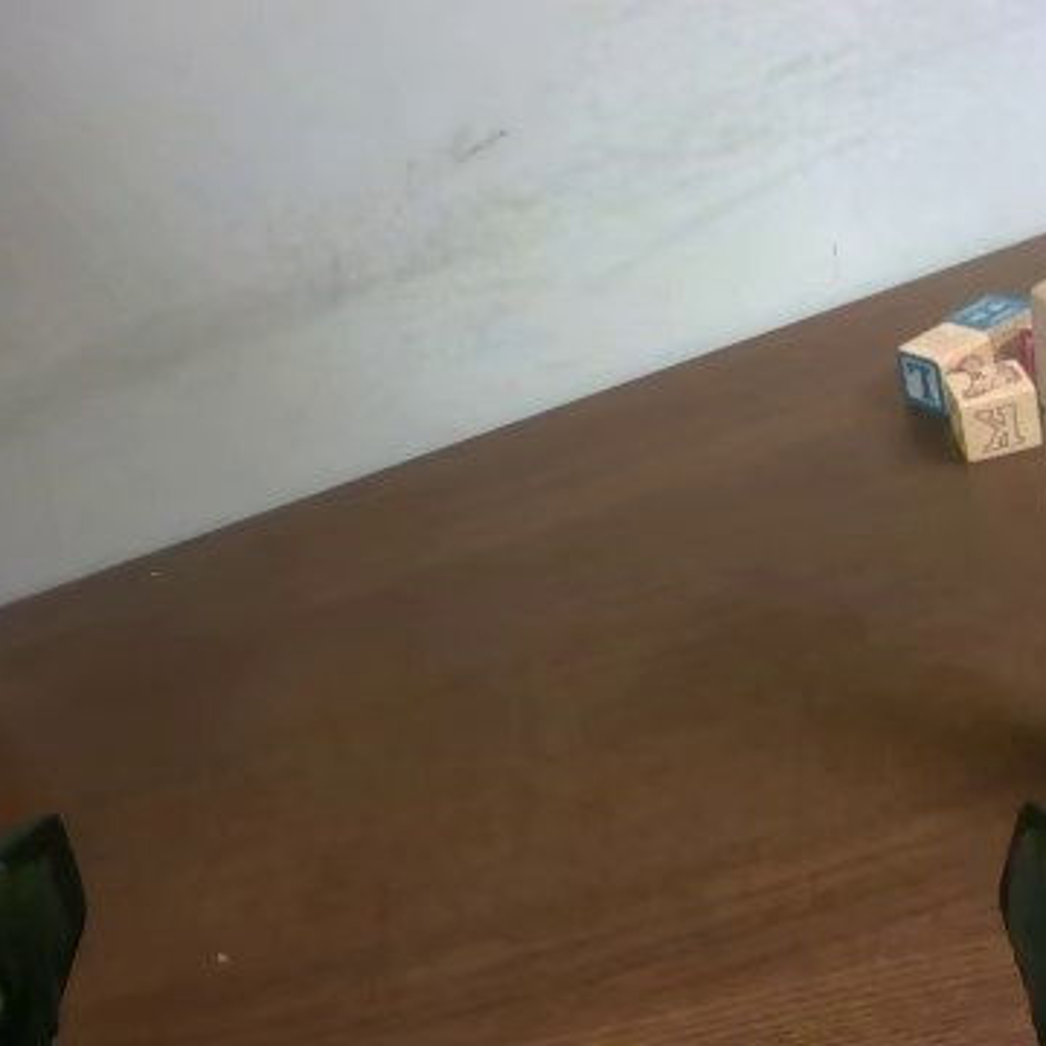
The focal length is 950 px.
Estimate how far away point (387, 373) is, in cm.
63.4
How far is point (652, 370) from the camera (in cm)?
63.5
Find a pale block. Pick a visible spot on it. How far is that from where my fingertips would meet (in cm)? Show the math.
Where the fingertips would meet: pixel (542, 859), depth: about 9.5 cm
Pale block: pixel (989, 390), depth: about 39.4 cm
Ahead = object depth - fingertip depth = 39.4 - 9.5 = 29.9 cm
Right of the fingertips: about 18.4 cm
Down from the fingertips: about -9.0 cm
Distance = sqrt(ahead^2 + right^2 + down^2) = sqrt(29.9^2 + 18.4^2 + (-9.0)^2) = 36.2 cm
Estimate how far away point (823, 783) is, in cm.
29.7
